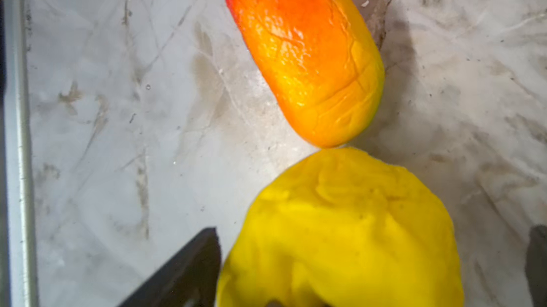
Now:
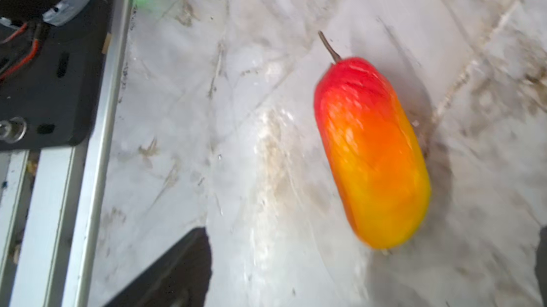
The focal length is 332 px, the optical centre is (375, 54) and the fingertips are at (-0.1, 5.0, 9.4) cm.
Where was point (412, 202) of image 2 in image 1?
[357, 82]
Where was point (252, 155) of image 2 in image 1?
[184, 78]
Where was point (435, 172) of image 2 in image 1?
[395, 55]
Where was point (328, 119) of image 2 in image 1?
out of view
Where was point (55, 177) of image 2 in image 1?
out of view
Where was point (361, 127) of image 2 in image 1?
out of view
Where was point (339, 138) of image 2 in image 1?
[252, 19]
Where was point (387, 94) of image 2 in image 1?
out of view
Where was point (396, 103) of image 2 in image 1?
out of view
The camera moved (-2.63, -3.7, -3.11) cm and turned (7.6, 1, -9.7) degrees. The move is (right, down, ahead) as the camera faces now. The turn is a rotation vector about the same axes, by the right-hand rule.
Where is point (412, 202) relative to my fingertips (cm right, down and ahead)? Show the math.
In image 1: (357, 82)
Lens distortion: small, but non-square pixels can throw off triangulation
Depth by eye ≈ 14.0 cm
Right of the camera ≈ 1.6 cm
Down from the camera ≈ 5.9 cm
From the fingertips = (right, down, depth) - fingertips = (1.6, 5.9, 14.0) - (-0.1, 5.0, 9.4) = (1.7, 0.9, 4.6) cm
Between the fingers? no
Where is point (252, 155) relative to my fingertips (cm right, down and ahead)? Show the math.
In image 1: (184, 78)
Lens distortion: small
With the camera's turn undone = (184, 78) rotated by (-7.6, -1, 9.7) degrees = (169, 89)
Parallax in x = 169 - 252 = -83 px
Pixels from centre = 169 - 375 = -206 px
Depth = (focal length * move right - pixels from centre * move ahead) / parallax = (332 * (-2.63) - (-206) * (-3.11)) / (-83) = (-873.16 - 640.66) / (-83) = -1513.82 / (-83) = 18.2 cm
Right of the camera ≈ -6.7 cm
Down from the camera ≈ 5.2 cm
From the fingertips = (right, down, depth) - fingertips = (-6.7, 5.2, 18.2) - (-0.1, 5.0, 9.4) = (-6.6, 0.2, 8.8) cm
Between the fingers? no
